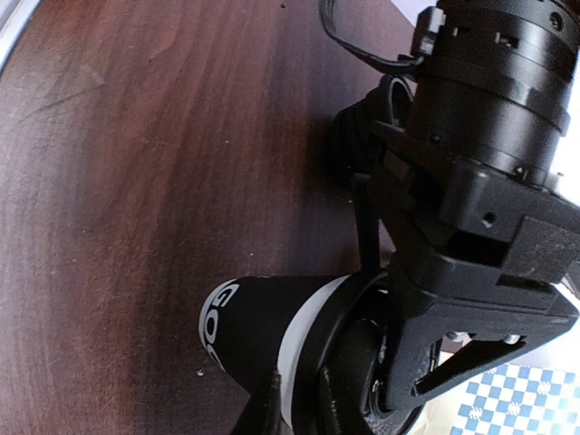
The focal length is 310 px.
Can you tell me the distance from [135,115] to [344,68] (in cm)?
19.7

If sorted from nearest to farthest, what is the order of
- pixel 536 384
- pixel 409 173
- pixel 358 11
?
pixel 409 173 < pixel 536 384 < pixel 358 11

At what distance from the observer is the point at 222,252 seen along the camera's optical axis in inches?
7.13

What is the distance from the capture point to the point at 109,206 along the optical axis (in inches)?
5.50

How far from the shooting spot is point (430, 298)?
0.064m

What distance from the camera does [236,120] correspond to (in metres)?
0.190

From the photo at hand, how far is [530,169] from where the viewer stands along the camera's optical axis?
6.2cm

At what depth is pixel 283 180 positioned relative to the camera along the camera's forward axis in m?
0.213

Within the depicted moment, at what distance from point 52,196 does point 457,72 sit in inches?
6.95

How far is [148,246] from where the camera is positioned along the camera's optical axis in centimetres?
15.3

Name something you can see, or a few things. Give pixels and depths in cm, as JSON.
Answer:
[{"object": "takeout coffee", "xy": [263, 340], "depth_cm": 11.6}]

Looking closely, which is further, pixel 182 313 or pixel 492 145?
pixel 182 313

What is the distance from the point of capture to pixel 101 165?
0.137 metres

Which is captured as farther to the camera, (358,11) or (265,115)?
(358,11)

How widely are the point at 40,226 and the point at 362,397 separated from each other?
0.160 meters

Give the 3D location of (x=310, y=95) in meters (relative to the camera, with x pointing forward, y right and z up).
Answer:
(0.233, 0.013, 0.096)

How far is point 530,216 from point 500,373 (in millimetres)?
263

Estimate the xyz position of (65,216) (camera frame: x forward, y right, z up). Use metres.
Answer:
(0.125, -0.114, 0.000)
